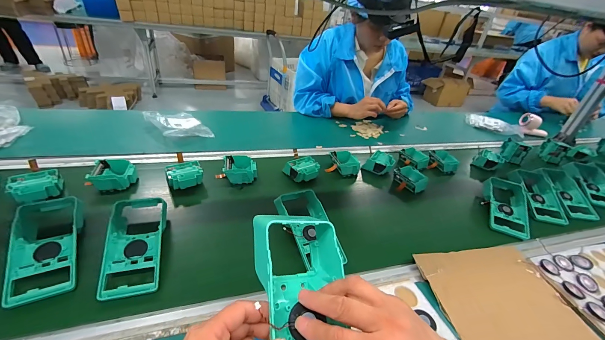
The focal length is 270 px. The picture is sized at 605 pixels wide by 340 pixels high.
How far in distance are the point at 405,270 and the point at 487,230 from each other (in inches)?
11.60

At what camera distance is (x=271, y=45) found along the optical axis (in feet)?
8.647

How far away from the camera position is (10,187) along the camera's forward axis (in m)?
0.521

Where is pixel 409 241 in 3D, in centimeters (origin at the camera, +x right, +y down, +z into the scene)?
(29.6, 19.6, 75.8)

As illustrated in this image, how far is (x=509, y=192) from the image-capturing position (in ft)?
2.534

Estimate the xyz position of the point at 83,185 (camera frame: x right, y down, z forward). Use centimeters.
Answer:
(-47.9, 3.3, 60.1)

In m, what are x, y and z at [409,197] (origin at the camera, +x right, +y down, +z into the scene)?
(0.297, 0.076, 0.760)

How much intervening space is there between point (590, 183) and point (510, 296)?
2.264ft

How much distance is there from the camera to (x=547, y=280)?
531 mm

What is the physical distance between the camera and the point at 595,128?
1.511 m

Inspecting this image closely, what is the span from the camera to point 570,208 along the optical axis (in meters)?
0.768

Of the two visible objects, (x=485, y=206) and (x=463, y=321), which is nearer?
(x=463, y=321)

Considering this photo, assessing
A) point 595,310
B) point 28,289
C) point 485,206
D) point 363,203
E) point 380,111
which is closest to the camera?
point 28,289

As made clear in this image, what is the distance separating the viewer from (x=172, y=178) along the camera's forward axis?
1.984ft

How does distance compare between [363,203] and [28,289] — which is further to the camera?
[363,203]

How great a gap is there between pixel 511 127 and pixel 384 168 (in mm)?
804

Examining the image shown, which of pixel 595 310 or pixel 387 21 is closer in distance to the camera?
pixel 595 310

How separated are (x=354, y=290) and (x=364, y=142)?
0.779 m

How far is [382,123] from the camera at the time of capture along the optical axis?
1.149 metres

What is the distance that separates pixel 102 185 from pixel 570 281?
0.970 m

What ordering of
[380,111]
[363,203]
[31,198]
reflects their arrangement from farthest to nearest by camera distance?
[380,111] → [363,203] → [31,198]

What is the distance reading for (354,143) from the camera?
3.198 ft

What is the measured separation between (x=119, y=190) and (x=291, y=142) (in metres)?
0.598
